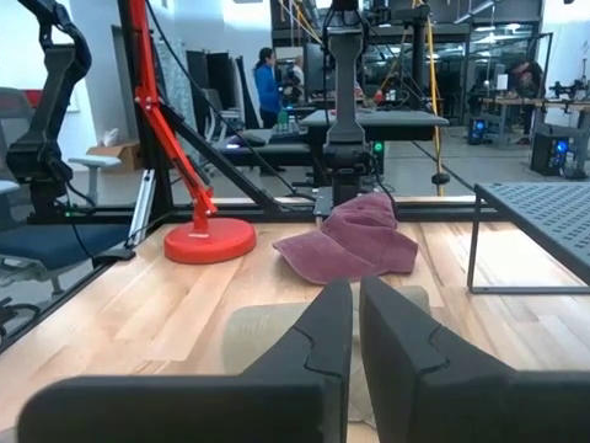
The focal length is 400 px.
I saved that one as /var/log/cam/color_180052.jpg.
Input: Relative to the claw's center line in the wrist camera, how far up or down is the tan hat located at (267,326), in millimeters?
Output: 160 mm down
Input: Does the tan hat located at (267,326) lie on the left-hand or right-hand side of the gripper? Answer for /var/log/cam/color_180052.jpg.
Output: left
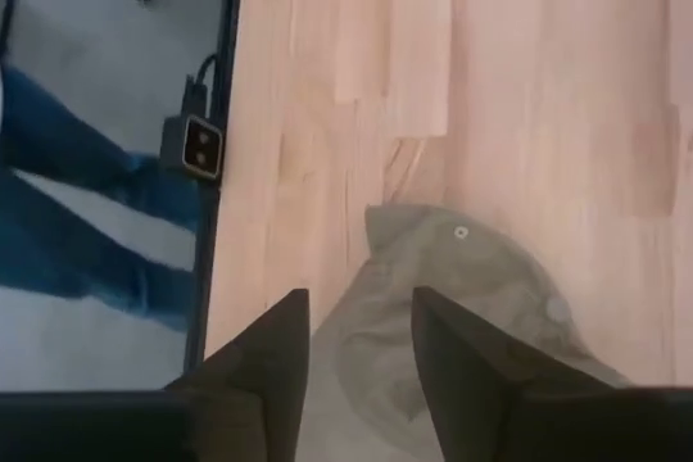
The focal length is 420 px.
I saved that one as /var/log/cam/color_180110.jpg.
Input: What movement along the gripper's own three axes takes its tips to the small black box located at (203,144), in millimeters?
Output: 114 mm left, then 3 mm up, then 261 mm forward
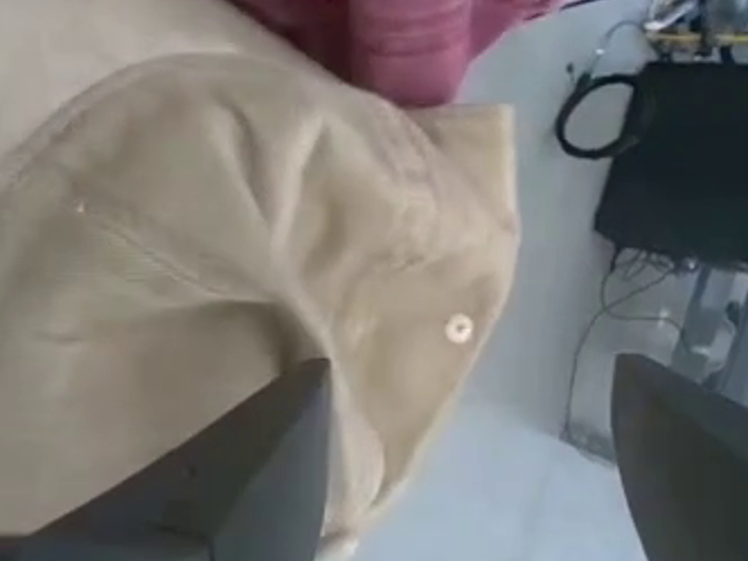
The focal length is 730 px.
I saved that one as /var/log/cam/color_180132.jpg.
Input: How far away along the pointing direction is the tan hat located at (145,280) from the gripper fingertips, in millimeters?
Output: about 24 mm
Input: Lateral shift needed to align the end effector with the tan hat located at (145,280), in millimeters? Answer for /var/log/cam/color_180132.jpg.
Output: 57 mm left
